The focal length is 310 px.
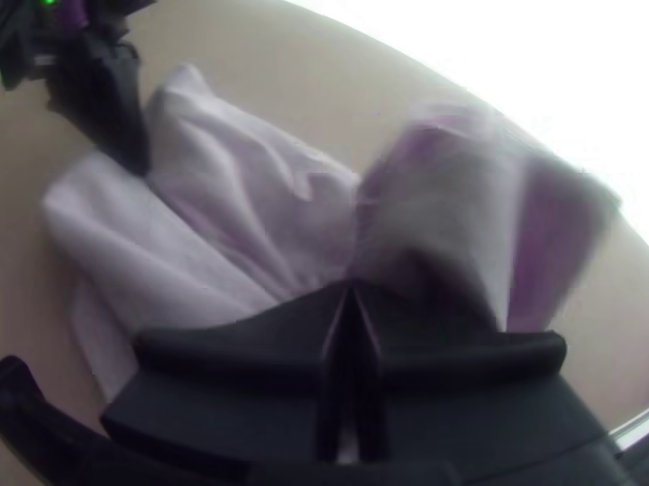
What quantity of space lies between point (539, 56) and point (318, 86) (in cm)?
30.4

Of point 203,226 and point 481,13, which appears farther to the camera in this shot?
point 481,13

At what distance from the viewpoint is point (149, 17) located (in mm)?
349

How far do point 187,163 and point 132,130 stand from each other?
52 mm

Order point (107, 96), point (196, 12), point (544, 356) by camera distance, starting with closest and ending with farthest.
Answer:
point (544, 356) → point (107, 96) → point (196, 12)

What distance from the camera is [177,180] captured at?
151mm

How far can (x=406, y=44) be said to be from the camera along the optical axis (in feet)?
1.047

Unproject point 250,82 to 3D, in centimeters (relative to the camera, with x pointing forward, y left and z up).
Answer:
(25.0, 7.1, 14.4)

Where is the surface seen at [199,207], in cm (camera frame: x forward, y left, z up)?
(14.4, 6.2, 1.6)

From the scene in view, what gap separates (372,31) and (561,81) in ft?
0.862

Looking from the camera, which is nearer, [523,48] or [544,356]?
[544,356]

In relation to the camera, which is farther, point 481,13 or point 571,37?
point 481,13

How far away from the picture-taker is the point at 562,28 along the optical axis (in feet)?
0.745

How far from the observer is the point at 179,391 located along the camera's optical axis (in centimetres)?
3.8

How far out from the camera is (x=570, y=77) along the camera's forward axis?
0.850 feet

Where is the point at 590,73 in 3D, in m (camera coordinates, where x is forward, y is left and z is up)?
(0.232, -0.331, 0.203)

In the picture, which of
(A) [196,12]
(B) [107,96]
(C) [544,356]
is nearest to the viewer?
(C) [544,356]

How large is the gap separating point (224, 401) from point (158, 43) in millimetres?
423

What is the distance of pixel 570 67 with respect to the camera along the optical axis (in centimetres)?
25.1

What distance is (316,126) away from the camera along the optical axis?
223 mm

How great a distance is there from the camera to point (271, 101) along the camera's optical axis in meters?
0.236

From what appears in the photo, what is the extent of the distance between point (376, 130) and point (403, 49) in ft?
0.576

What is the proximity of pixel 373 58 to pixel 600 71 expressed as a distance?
297 millimetres
